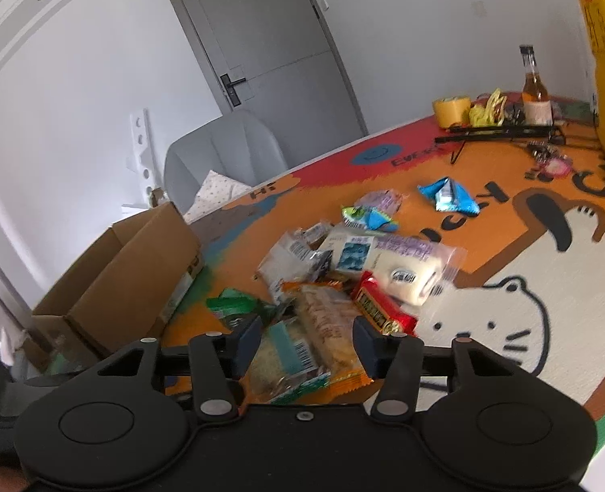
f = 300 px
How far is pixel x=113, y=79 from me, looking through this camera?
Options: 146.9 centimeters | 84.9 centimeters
146.9 centimeters
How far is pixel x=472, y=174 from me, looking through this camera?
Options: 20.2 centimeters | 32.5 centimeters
32.5 centimeters
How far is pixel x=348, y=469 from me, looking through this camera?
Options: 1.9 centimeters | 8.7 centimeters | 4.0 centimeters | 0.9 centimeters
4.0 centimeters
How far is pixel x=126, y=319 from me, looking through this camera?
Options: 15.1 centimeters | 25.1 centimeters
25.1 centimeters
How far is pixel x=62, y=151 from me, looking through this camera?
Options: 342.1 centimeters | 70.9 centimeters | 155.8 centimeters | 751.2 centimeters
155.8 centimeters
